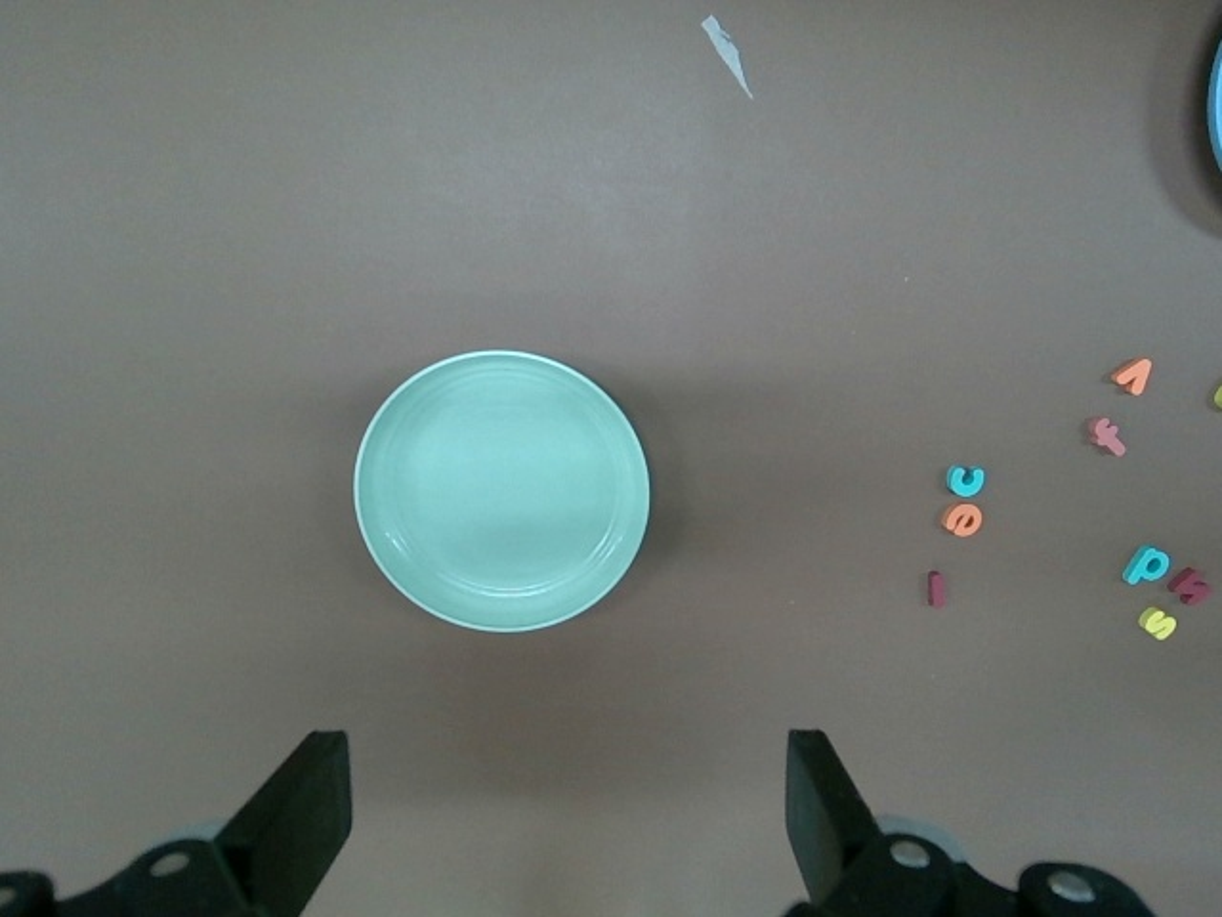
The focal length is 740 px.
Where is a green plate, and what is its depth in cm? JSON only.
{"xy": [503, 482], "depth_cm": 51.6}
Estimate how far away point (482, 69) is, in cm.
45.4
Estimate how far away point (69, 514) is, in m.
0.513
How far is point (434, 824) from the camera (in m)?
0.591
